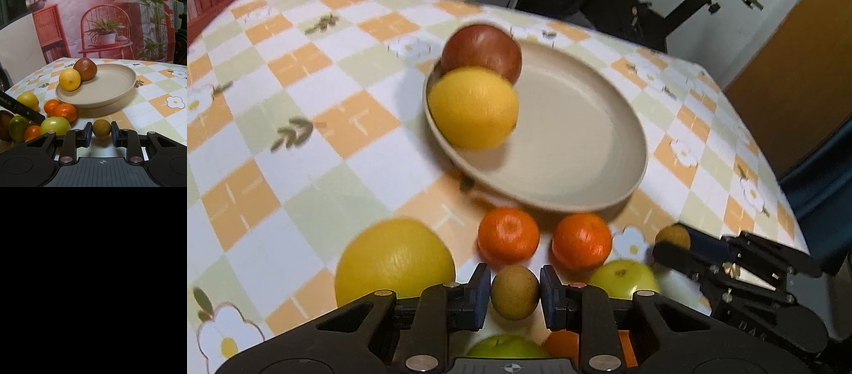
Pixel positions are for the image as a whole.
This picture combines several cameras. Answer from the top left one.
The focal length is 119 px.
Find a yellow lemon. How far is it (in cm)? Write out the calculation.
Pixel: (69, 79)
Opposite edges: (70, 68), (70, 91)
Apparent size = 91 - 68 = 23 px
True size ≈ 5.6 cm
Depth = focal length × true size / apparent size = 119 × 5.6 / 23 = 29.0 cm
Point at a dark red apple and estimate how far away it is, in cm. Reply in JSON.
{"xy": [85, 71], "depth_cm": 29.4}
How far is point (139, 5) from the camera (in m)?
0.734
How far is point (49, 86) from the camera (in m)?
0.355
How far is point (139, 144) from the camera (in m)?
0.073
